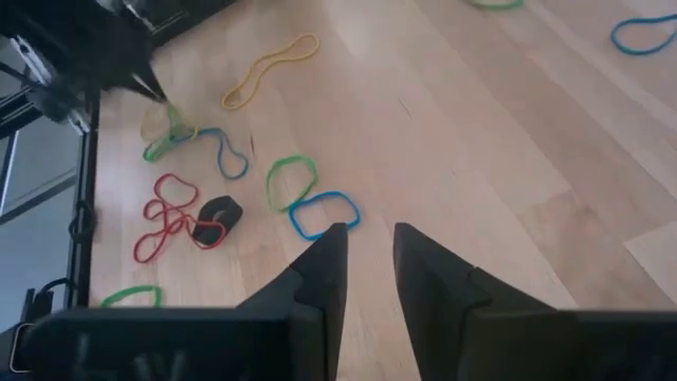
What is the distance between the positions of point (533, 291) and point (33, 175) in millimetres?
660

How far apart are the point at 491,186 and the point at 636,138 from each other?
0.362 ft

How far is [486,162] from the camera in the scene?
0.952ft

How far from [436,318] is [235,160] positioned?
1.138 ft

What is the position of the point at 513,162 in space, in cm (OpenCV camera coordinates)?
(14.4, -2.2, 28.2)

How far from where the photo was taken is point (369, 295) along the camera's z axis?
0.898 feet

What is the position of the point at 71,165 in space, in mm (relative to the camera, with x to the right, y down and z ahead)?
(-381, -33, 487)

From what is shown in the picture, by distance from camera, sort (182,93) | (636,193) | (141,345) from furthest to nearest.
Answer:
(182,93), (636,193), (141,345)

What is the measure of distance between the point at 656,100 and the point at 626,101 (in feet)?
0.060

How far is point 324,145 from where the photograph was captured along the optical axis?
1.165 feet

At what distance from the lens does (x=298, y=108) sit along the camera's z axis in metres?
0.391

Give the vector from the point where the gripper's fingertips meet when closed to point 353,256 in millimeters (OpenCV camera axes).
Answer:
(2, 39, 183)

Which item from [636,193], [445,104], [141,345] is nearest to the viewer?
[141,345]

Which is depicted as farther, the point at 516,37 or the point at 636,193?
the point at 516,37

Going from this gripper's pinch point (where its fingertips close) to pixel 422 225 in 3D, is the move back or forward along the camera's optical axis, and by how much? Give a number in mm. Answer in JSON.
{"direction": "forward", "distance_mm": 175}

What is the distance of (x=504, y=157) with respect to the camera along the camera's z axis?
287 mm

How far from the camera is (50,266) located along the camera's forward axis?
41.0 centimetres

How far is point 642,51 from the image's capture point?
287 mm

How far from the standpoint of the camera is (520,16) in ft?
1.129

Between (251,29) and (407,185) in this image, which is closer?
(407,185)

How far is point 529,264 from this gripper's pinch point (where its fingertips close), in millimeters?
190

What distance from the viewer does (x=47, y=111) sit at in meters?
0.335

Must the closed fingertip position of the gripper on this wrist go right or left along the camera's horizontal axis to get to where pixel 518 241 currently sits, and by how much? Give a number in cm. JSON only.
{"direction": "right", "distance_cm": 12.3}

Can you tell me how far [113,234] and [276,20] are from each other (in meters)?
0.347

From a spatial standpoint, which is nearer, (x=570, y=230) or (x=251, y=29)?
(x=570, y=230)

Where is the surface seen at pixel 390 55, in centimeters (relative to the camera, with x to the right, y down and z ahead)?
(5.7, -14.7, 37.9)

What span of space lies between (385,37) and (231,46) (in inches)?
9.02
